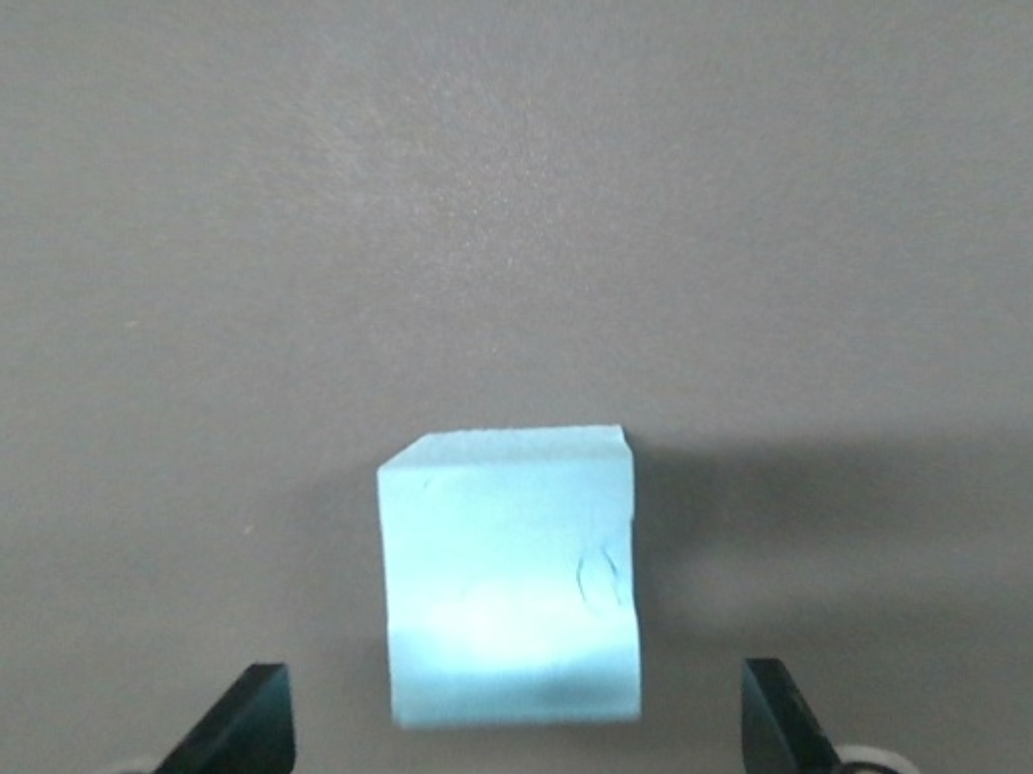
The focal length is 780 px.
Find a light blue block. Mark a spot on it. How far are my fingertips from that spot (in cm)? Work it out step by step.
Where the fingertips would meet: pixel (520, 711), depth: about 16.4 cm
Light blue block: pixel (507, 525), depth: about 16.9 cm
Forward = object depth - fingertip depth = 16.9 - 16.4 = 0.5 cm
Right of the fingertips: about -0.3 cm
Down from the fingertips: about -3.9 cm
Total distance = sqrt(forward^2 + right^2 + down^2) = sqrt(0.5^2 + (-0.3)^2 + (-3.9)^2) = 3.9 cm
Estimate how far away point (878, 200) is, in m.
0.220
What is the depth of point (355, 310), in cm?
22.8
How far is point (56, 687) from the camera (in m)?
0.243
